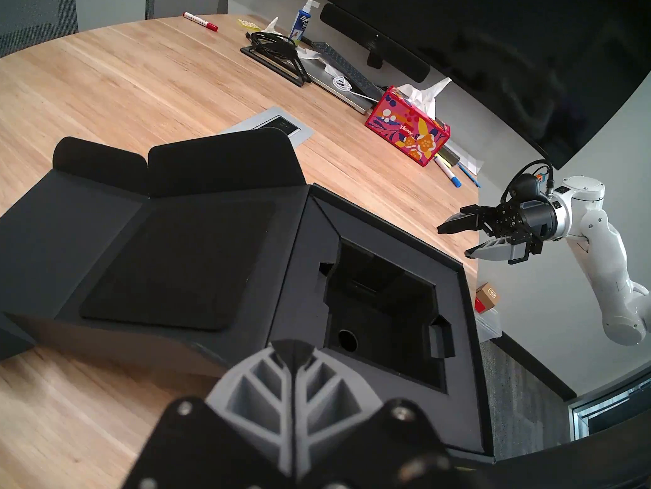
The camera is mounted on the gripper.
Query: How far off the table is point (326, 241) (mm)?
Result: 145 millimeters
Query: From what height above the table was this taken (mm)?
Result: 331 millimeters
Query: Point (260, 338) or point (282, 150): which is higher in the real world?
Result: point (282, 150)
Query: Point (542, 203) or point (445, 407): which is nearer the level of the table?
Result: point (445, 407)
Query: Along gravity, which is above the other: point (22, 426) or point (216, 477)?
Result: point (216, 477)
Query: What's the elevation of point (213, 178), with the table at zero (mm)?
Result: 109 millimeters
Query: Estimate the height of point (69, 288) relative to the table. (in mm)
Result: 21 millimeters
